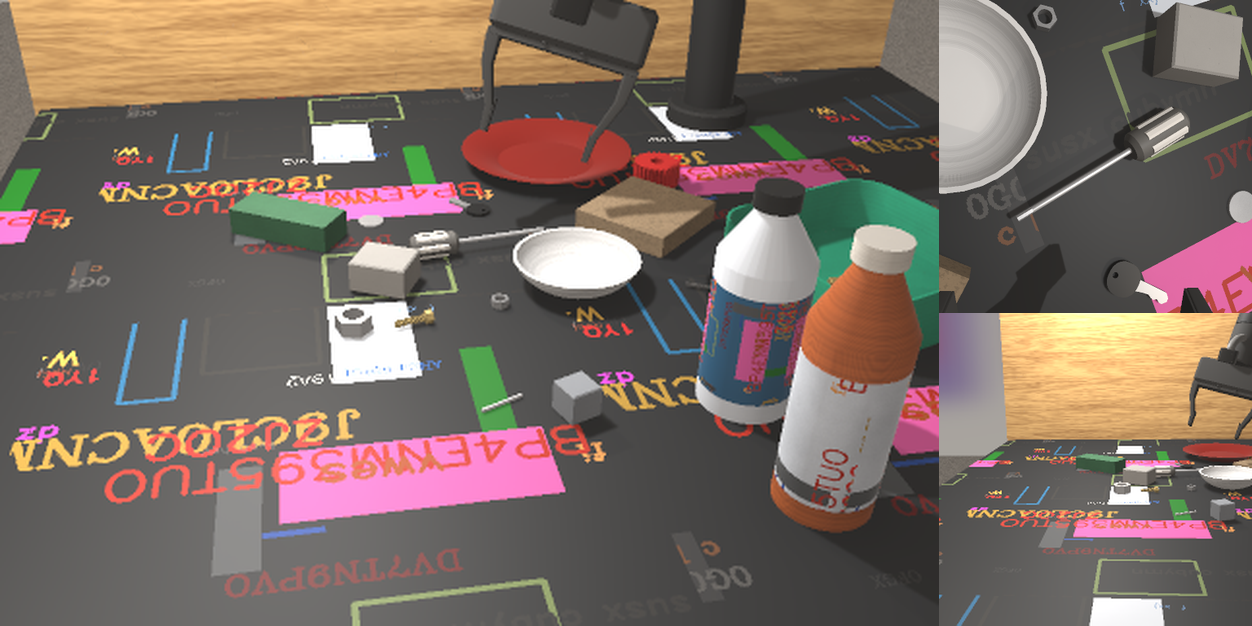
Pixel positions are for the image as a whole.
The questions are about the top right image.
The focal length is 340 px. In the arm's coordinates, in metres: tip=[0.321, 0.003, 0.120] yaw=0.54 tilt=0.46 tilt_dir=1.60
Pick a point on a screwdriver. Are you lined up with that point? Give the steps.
Screwdriver: pixel (1135, 146)
Going straight down, the gripper lands at: (1040, 251)
Gap right in the picture ≈ 0.055 m
Gap up in the picture ≈ 0.064 m
Picture right, in the arm's axes = (cos(yaw), sin(yaw)) = (cos(0.54), sin(0.54)) = (0.858, 0.514)
Picture up, in the arm's axes = (-sin(yaw), cos(yaw)) = (-0.514, 0.858)
Move = gap right × picture right + gap up × picture up = 0.055 × (0.858, 0.514) + 0.064 × (-0.514, 0.858) = (0.014, 0.083) m
New position = tip + move = (0.321, 0.003) + (0.014, 0.083) = (0.335, 0.086) m
Length of the move = √(0.014² + 0.083²) = 0.084 m
Lined up (within 0.02 m)? 0.084 ≥ 0.02, so no
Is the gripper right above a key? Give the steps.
Key: pixel (1131, 282)
Going straight down, the gripper lands at: (1040, 251)
Gap right in the picture ≈ 0.057 m
Gap up in the picture ≈ -0.024 m
Picture right, in the arm's axes = (cos(yaw), sin(yaw)) = (cos(0.54), sin(0.54)) = (0.858, 0.514)
Picture up, in the arm's axes = (-sin(yaw), cos(yaw)) = (-0.514, 0.858)
Move = gap right × picture right + gap up × picture up = 0.057 × (0.858, 0.514) + (-0.024) × (-0.514, 0.858) = (0.061, 0.009) m
New position = tip + move = (0.321, 0.003) + (0.061, 0.009) = (0.382, 0.012) m
Length of the move = √(0.061² + 0.009²) = 0.062 m
Lined up (within 0.02 m)? 0.062 ≥ 0.02, so no
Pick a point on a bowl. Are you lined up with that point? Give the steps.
Bowl: pixel (951, 93)
Going straight down, the gripper lands at: (1040, 251)
Gap right in the picture ≈ -0.051 m
Gap up in the picture ≈ 0.094 m
Picture right, in the arm's axes = (cos(yaw), sin(yaw)) = (cos(0.54), sin(0.54)) = (0.858, 0.514)
Picture up, in the arm's axes = (-sin(yaw), cos(yaw)) = (-0.514, 0.858)
Move = gap right × picture right + gap up × picture up = -0.051 × (0.858, 0.514) + 0.094 × (-0.514, 0.858) = (-0.092, 0.054) m
New position = tip + move = (0.321, 0.003) + (-0.092, 0.054) = (0.229, 0.057) m
Length of the move = √((-0.092)² + 0.054²) = 0.107 m
Lined up (within 0.02 m)? 0.107 ≥ 0.02, so no
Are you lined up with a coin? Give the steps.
Coin: pixel (1241, 206)
Going straight down, the gripper lands at: (1040, 251)
Gap right in the picture ≈ 0.145 m
Gap up in the picture ≈ 0.022 m
Picture right, in the arm's axes = (cos(yaw), sin(yaw)) = (cos(0.54), sin(0.54)) = (0.858, 0.514)
Picture up, in the arm's axes = (-sin(yaw), cos(yaw)) = (-0.514, 0.858)
Move = gap right × picture right + gap up × picture up = 0.145 × (0.858, 0.514) + 0.022 × (-0.514, 0.858) = (0.113, 0.093) m
New position = tip + move = (0.321, 0.003) + (0.113, 0.093) = (0.434, 0.096) m
Length of the move = √(0.113² + 0.093²) = 0.146 m
Lined up (within 0.02 m)? 0.146 ≥ 0.02, so no
